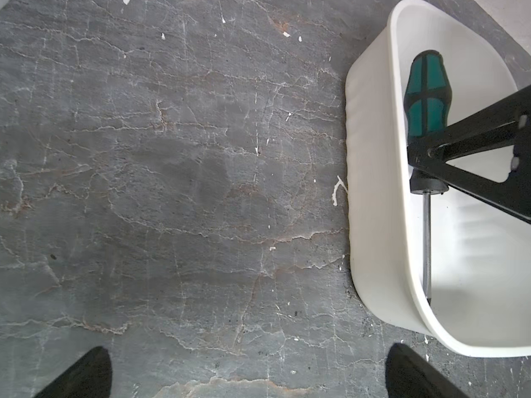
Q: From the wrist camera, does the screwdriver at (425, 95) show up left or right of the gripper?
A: Right.
